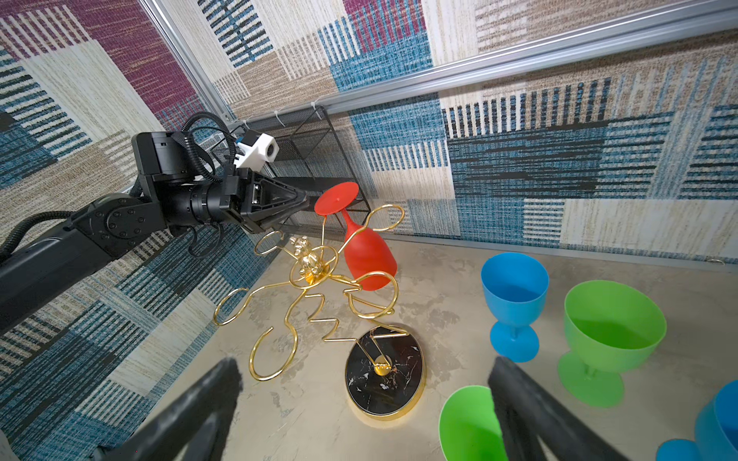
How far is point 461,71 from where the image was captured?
399mm

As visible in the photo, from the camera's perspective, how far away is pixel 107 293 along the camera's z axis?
2.003ft

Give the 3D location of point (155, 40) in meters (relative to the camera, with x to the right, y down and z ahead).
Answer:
(-0.529, -0.444, 0.656)

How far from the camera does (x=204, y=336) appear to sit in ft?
2.604

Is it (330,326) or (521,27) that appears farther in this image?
(330,326)

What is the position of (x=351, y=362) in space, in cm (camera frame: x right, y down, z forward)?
(-2.6, 25.0, 51.6)

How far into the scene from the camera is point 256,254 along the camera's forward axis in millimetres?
921

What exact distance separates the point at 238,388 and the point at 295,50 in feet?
2.040

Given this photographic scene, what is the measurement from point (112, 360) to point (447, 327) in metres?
0.789

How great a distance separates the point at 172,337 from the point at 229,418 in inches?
32.84

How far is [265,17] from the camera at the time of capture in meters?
0.531

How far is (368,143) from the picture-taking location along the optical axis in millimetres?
638

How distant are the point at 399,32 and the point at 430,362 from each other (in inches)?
21.74

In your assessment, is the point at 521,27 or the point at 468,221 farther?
the point at 468,221

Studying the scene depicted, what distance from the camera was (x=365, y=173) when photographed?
0.708 meters

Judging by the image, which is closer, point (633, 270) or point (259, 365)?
point (633, 270)

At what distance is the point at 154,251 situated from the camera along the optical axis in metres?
0.680

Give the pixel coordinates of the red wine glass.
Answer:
(369, 259)
